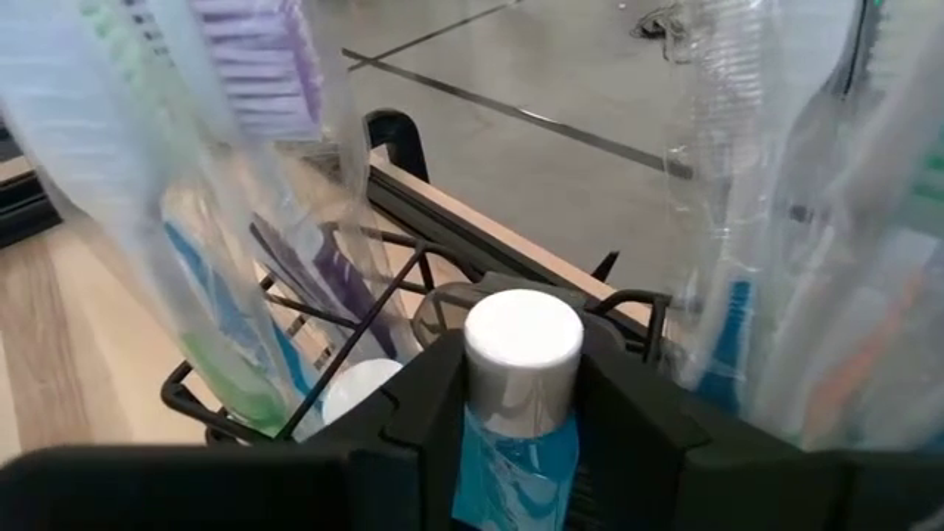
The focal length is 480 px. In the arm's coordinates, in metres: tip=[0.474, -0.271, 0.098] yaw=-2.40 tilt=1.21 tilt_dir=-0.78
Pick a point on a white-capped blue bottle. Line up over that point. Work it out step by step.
White-capped blue bottle: at (522, 325)
Going straight down, the gripper lands at: (518, 347)
Offset right in the image ~ 0.002 m
Offset up in the image ~ -0.008 m, ignoring height (the point only appears above the landing spot because of the viewpoint)
Image right, in the arm's axes = (cos(yaw), sin(yaw)) = (cos(-2.40), sin(-2.40)) = (-0.737, -0.675)
Image up, in the arm's axes = (-sin(yaw), cos(yaw)) = (0.675, -0.737)
Move = offset right * image right + offset up * image up = 0.002 * (-0.737, -0.675) + (-0.008) * (0.675, -0.737) = (-0.007, 0.005) m
Target = tip + move = (0.474, -0.271) + (-0.007, 0.005) = (0.467, -0.266) m
Length of the move = sqrt((-0.007)**2 + 0.005**2) = 0.009 m
Lined up already (within 0.02 m)? 0.009 < 0.02, so yes
